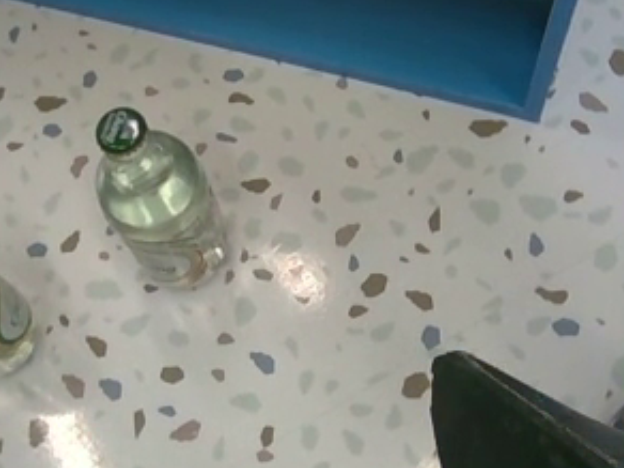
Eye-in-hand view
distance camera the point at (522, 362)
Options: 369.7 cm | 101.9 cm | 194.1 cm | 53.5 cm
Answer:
53.5 cm
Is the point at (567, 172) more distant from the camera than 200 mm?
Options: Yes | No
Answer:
Yes
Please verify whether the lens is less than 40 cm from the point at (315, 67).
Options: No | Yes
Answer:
No
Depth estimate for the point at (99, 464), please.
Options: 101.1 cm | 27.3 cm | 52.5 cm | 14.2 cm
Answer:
52.5 cm
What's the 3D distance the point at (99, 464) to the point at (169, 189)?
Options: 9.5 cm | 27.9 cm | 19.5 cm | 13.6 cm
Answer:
19.5 cm
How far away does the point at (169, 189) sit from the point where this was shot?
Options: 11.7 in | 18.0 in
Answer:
18.0 in
